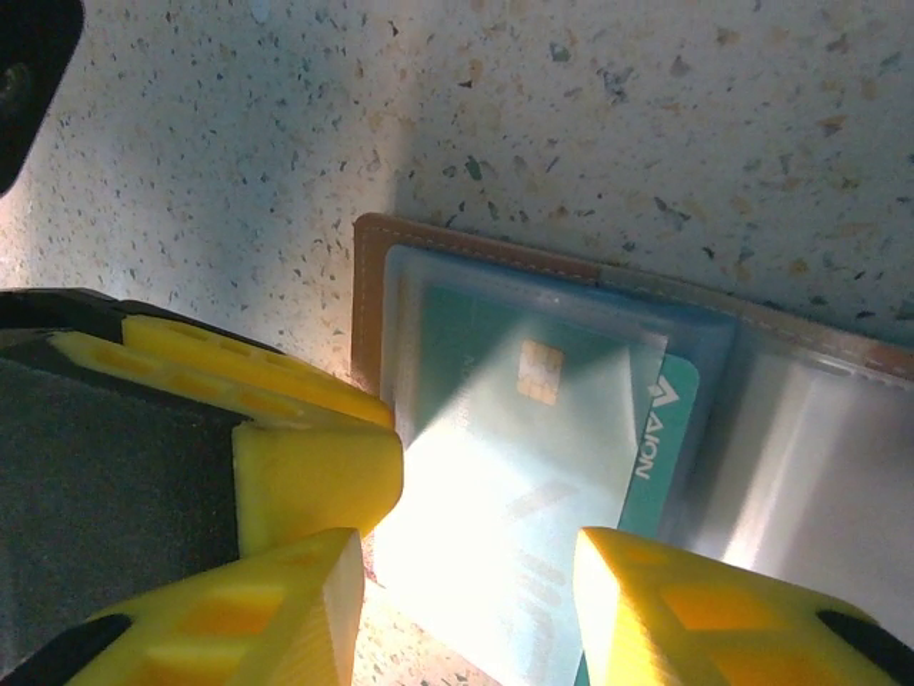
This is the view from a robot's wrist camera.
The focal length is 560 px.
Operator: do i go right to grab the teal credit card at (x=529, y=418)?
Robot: yes
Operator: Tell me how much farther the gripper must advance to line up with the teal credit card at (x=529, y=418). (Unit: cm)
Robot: 2.3cm
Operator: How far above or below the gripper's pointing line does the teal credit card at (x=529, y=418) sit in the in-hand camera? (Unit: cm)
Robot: 1.2cm up
